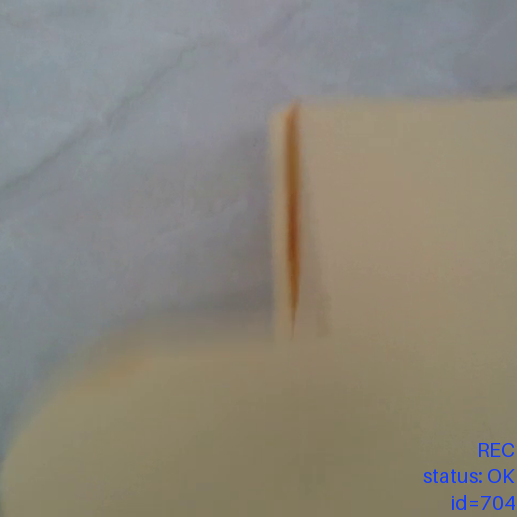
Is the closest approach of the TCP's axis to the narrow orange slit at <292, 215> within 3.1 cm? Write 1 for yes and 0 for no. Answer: 1
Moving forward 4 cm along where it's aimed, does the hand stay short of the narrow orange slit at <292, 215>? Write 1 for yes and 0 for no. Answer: 1
